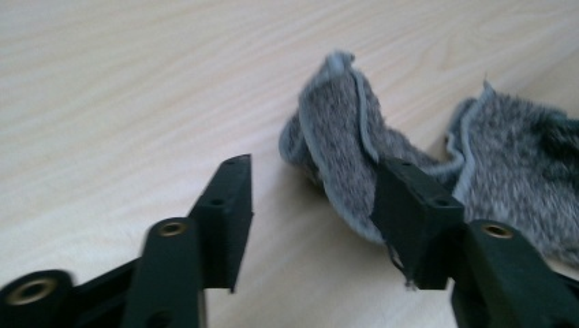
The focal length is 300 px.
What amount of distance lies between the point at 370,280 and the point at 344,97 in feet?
0.31

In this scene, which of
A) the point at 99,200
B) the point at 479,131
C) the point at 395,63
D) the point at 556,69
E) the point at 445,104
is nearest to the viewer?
the point at 99,200

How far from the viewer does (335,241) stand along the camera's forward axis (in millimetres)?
162

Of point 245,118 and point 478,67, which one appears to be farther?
point 478,67

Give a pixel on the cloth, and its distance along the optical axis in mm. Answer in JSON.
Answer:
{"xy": [335, 123], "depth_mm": 123}

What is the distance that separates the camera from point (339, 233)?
165mm

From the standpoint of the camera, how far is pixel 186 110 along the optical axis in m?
0.20

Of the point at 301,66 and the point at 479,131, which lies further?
the point at 301,66

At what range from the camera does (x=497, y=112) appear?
0.20 m

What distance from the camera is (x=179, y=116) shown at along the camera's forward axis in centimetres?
19.9

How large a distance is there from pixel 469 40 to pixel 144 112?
0.986ft

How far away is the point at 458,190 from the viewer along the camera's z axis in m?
0.17

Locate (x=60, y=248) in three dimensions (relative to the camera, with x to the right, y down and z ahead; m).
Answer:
(-0.114, 0.042, 0.146)

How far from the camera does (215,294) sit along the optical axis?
0.14 meters

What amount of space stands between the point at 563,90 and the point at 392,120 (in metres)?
0.17

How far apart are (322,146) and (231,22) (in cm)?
19.9

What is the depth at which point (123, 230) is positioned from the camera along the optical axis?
0.15m

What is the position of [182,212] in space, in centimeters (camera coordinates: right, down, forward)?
(-5.8, 2.7, 16.2)
